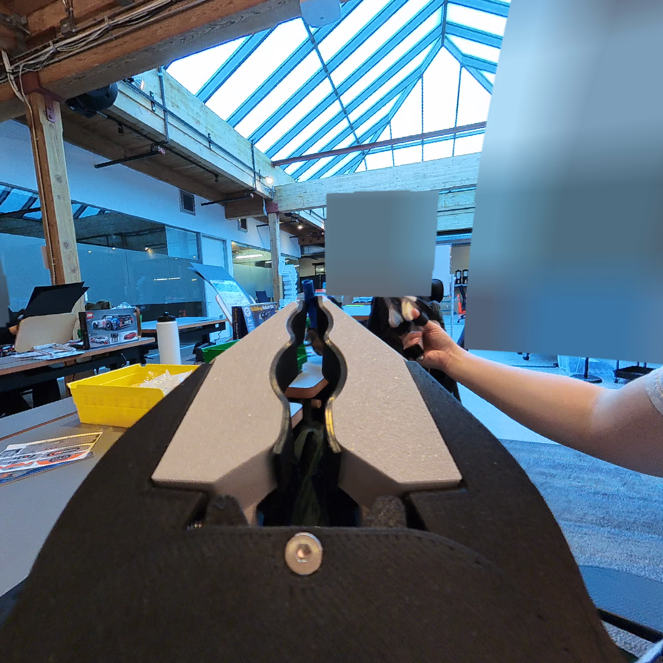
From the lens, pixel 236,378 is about 8.9 centimeters away.
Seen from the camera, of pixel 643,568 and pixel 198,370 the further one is pixel 643,568.
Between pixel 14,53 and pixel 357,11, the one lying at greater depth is pixel 357,11.
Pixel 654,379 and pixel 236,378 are 54.0 centimeters apart.
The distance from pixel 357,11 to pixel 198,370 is 676.7 centimeters.
